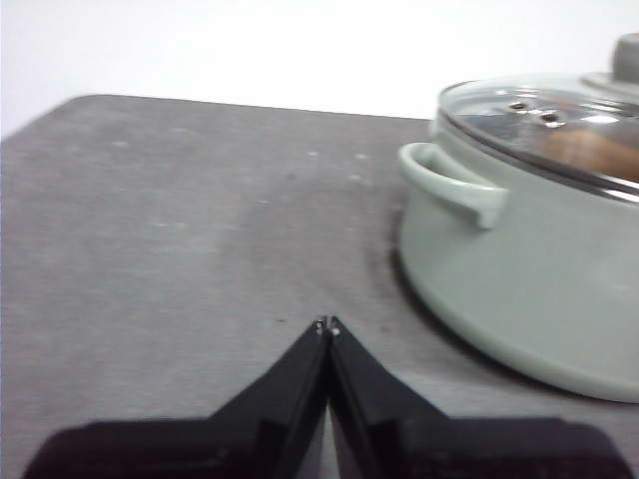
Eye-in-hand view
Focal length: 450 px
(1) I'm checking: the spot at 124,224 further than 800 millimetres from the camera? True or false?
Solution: False
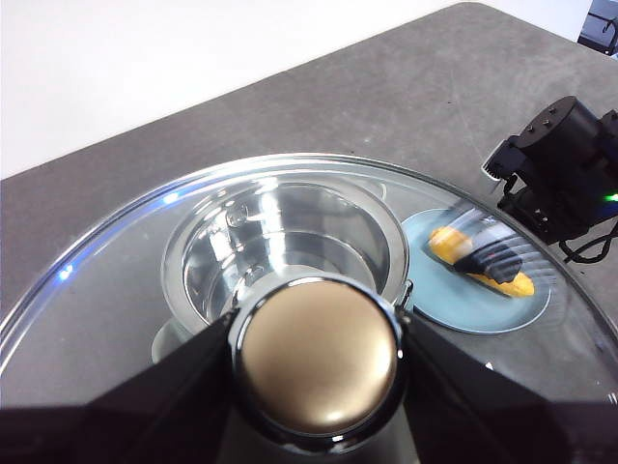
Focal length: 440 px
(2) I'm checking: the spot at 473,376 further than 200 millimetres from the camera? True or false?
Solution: False
